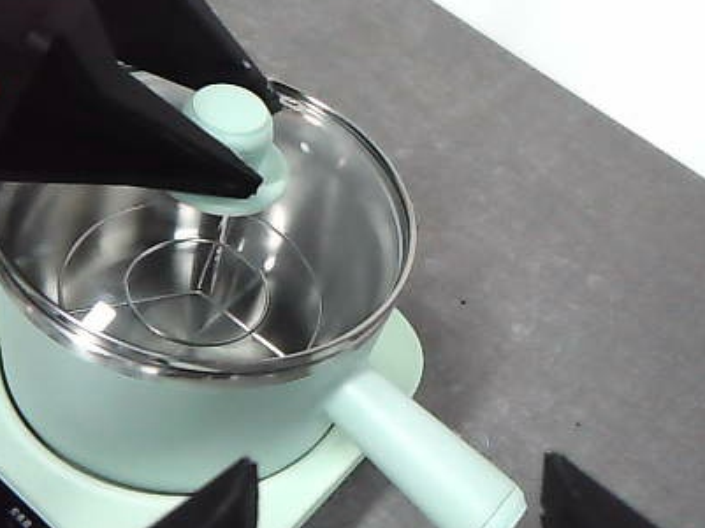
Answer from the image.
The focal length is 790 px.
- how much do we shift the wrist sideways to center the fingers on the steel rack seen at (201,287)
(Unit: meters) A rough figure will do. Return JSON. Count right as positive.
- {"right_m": -0.09}
